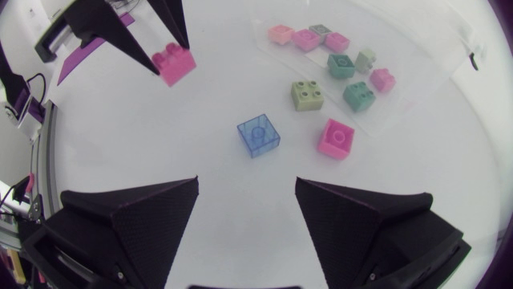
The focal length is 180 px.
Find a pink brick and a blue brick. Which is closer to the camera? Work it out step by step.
Pink brick: pixel (173, 61), depth ~ 13.3 cm
Blue brick: pixel (260, 136), depth ~ 17.3 cm
Compare the depths: 13.3 < 17.3
Closer to the camera: pink brick
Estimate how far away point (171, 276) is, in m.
0.129
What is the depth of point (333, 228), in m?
0.064
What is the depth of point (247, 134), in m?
0.176
